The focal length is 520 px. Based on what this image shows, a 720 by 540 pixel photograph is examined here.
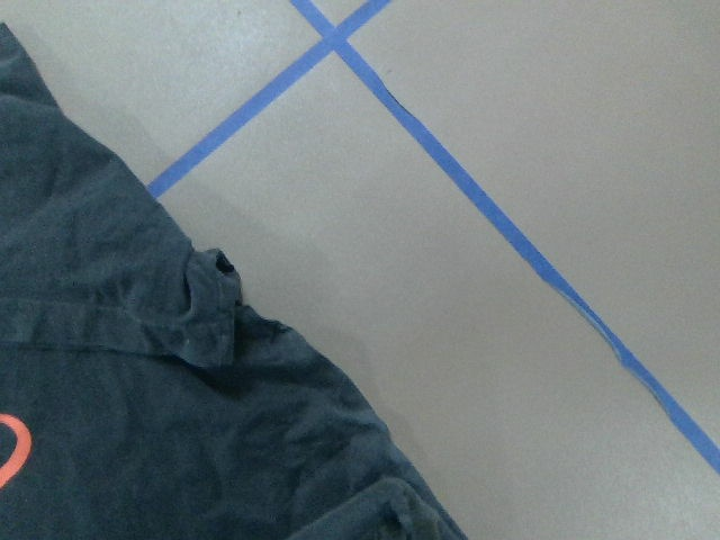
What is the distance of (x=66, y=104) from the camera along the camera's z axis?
32.0cm

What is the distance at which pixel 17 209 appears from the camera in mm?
289

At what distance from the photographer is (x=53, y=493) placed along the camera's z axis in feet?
0.943

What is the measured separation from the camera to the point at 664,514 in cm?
28.7

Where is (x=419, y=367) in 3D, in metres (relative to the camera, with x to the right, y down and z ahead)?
(0.033, 0.057, 0.297)

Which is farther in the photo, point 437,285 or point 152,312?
point 437,285

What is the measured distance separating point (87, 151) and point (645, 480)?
0.365 metres

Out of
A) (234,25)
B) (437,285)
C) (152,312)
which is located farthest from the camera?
(234,25)

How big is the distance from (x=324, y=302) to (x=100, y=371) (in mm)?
132

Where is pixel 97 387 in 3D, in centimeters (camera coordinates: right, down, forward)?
(-14.9, 6.7, 29.3)

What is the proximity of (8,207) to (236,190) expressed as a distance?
0.408 feet

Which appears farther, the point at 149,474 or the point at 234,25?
the point at 234,25

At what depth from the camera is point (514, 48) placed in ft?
1.049

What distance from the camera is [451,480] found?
28.9 centimetres

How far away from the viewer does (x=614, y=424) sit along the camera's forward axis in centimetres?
29.3

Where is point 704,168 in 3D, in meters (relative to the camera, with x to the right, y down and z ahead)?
(0.206, -0.060, 0.311)

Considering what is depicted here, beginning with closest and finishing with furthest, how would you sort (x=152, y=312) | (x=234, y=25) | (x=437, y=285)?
(x=152, y=312) < (x=437, y=285) < (x=234, y=25)

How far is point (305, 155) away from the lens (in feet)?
1.026

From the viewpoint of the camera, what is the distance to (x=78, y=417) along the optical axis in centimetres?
29.1

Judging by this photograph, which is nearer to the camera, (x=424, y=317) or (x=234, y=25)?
(x=424, y=317)

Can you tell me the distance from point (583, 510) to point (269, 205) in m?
0.248

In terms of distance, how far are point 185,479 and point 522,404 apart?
19.3 centimetres

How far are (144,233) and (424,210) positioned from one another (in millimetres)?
157
